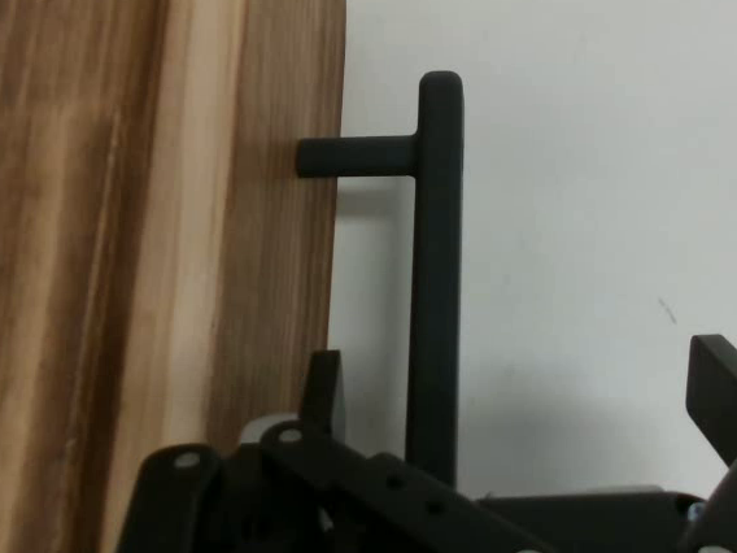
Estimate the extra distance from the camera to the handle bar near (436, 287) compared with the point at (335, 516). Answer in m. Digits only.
0.118
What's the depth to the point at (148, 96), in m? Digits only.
0.203
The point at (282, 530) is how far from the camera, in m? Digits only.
0.133
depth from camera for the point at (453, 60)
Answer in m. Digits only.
0.310
